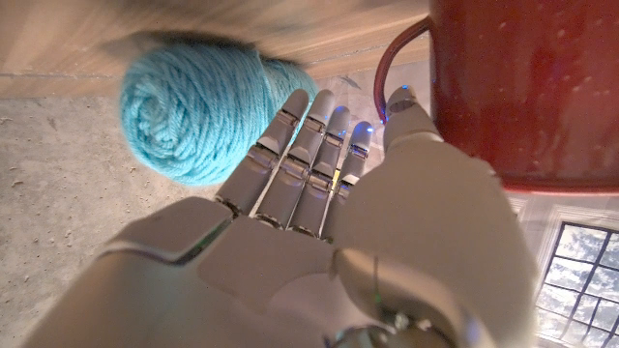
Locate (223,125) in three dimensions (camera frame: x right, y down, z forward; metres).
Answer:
(-0.062, -0.036, 0.148)

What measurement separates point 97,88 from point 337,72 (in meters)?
0.400

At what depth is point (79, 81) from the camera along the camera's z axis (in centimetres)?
24.0

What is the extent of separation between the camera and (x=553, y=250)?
1.387 feet

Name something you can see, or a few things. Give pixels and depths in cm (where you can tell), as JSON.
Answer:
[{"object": "handle", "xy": [398, 59]}, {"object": "yarn", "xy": [189, 110], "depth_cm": 13.5}]

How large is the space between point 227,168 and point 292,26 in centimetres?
10.7

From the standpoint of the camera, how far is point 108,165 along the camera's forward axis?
0.402 metres

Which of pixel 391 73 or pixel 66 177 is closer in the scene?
pixel 66 177

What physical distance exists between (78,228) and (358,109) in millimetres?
596

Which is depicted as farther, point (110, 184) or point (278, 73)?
point (110, 184)

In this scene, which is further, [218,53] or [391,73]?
[391,73]

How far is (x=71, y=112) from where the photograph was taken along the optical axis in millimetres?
355

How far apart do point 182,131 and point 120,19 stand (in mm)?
57

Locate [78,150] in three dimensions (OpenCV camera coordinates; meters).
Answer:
(-0.403, -0.050, 0.368)

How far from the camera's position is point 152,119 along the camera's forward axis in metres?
0.136

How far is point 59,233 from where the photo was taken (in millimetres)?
359

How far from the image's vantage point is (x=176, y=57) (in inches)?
5.41

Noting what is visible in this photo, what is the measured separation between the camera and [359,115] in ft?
1.750
